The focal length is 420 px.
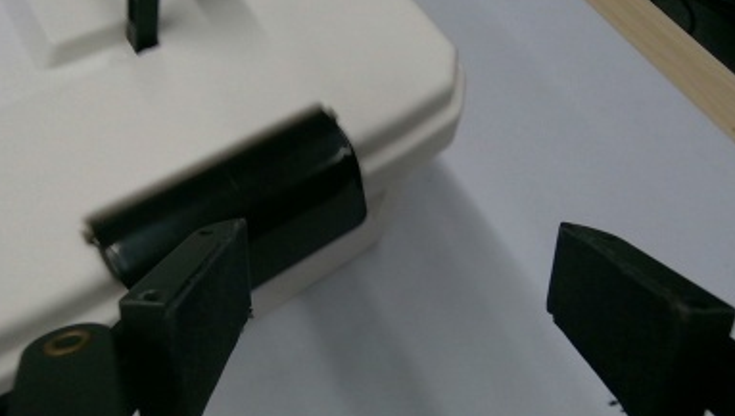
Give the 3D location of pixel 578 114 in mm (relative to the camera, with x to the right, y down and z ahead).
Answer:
(157, -70, 314)

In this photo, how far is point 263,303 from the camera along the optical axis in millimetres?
219

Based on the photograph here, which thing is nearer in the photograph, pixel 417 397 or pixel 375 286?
pixel 417 397

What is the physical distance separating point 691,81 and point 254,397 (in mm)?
426

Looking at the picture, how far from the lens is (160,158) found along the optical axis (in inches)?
5.86

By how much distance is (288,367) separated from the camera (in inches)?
8.87

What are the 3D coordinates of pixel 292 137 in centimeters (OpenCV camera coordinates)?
(-2.7, -2.5, 14.8)

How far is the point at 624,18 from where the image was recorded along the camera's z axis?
39.2 cm

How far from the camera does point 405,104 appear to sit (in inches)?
6.45

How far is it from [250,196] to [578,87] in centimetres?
28.8

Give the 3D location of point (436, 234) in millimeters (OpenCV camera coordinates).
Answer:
(43, 17, 264)

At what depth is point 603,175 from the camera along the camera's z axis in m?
0.294

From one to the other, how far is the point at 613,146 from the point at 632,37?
148 mm

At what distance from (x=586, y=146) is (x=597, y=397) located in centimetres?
16.8

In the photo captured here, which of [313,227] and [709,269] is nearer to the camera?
[313,227]

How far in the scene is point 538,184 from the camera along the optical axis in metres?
0.285

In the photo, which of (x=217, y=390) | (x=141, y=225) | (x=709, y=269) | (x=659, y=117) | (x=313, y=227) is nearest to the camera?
(x=141, y=225)

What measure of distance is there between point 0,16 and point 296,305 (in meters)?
0.202

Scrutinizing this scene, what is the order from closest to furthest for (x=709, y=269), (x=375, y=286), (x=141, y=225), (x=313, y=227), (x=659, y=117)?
(x=141, y=225) → (x=313, y=227) → (x=375, y=286) → (x=709, y=269) → (x=659, y=117)

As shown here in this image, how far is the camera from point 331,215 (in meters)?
0.155

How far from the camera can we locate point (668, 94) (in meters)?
0.333

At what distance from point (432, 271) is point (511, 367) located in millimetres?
69

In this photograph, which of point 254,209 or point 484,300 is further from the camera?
point 484,300
